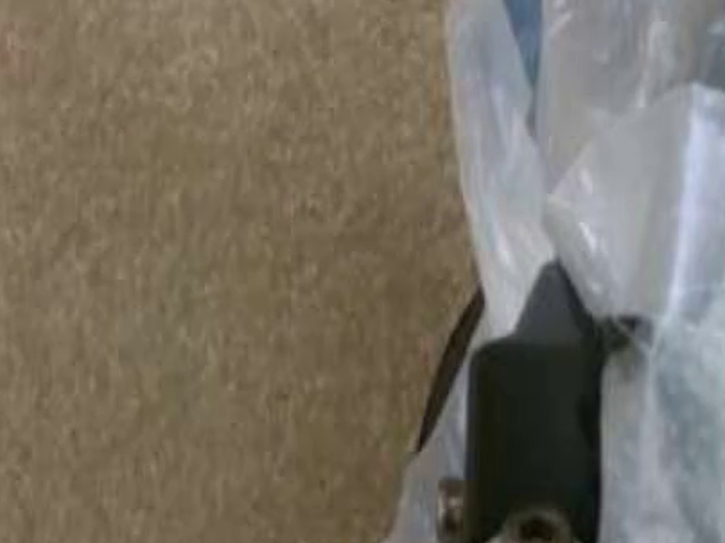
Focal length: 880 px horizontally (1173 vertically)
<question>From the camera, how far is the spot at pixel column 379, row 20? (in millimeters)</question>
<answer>437 mm</answer>
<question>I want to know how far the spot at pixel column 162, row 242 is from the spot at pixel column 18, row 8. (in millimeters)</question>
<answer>104 mm</answer>
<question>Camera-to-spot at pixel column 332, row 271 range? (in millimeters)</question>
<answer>406 mm</answer>
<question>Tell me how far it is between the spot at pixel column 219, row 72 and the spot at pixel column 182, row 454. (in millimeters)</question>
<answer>134 mm</answer>
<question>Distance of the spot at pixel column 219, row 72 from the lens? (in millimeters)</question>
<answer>424 mm</answer>
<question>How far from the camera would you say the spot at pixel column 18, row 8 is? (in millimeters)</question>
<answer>424 mm</answer>
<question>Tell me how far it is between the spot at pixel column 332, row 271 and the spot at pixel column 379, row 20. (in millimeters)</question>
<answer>99 mm</answer>
